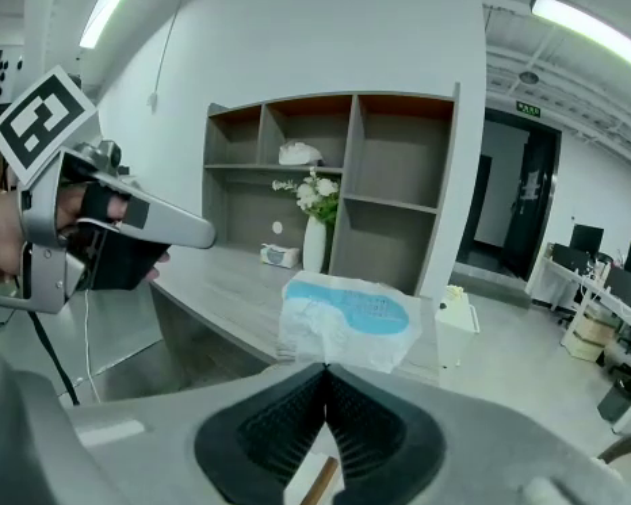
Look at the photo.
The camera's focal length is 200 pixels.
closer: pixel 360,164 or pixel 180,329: pixel 360,164
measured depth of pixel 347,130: 59.9 cm
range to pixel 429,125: 48.9 cm
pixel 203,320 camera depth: 40.8 cm
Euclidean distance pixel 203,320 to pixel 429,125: 77.2 cm
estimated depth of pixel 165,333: 74.6 cm
